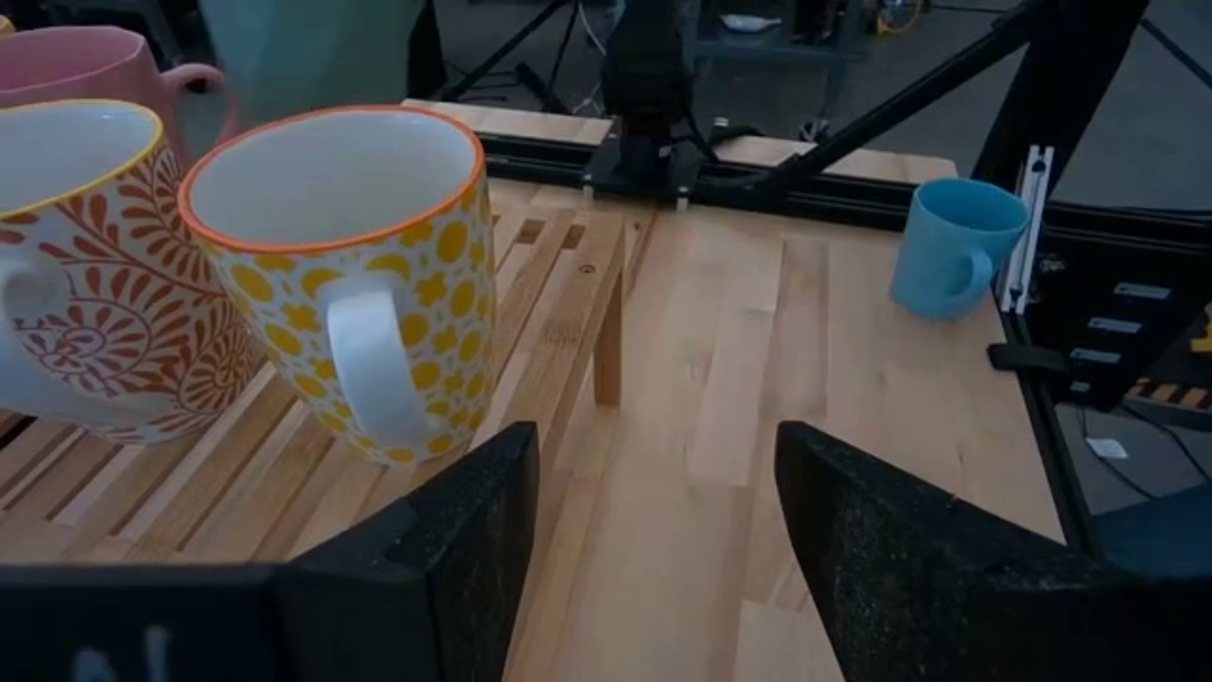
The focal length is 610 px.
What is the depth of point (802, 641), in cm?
34.4
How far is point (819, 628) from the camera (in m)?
0.349
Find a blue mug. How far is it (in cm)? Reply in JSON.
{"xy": [974, 233], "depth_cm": 47.0}
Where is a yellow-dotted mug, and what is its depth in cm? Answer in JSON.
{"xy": [334, 205], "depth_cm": 20.7}
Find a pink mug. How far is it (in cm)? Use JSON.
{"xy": [95, 48], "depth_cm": 29.1}
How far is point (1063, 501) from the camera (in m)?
0.416
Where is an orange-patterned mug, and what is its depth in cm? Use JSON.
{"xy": [124, 338], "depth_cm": 19.7}
